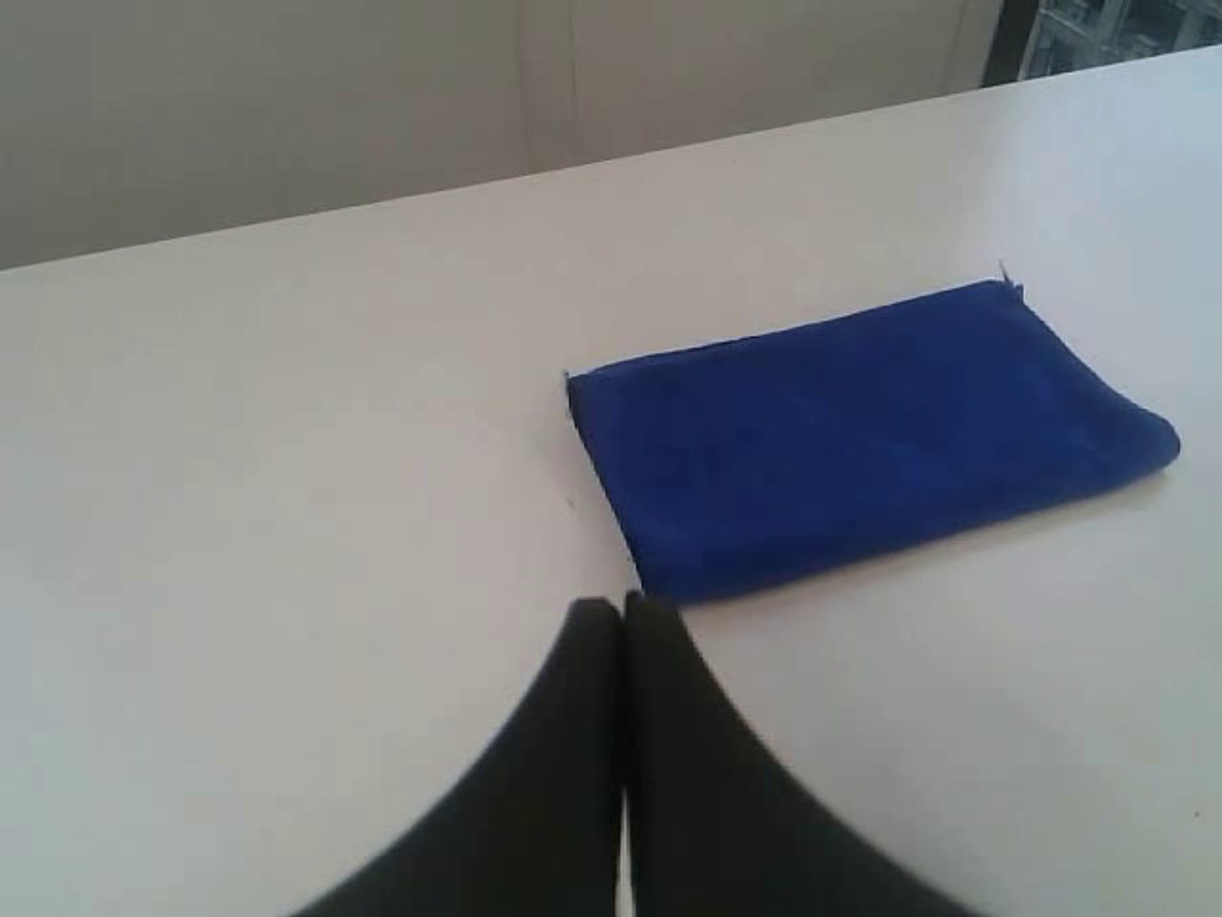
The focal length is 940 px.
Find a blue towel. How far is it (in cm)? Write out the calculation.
Position in the image: (860, 430)
Edge pixels: (607, 496), (1096, 374)
Apparent size = √((1096 - 607)² + (496 - 374)²) = 504 px
Actual size ≈ 28.5 cm
Distance = focal length × actual size / apparent size = 940 × 28.5 / 504 = 53.2 cm
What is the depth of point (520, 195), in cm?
73.0
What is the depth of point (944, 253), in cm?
64.6
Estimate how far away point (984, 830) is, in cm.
36.0
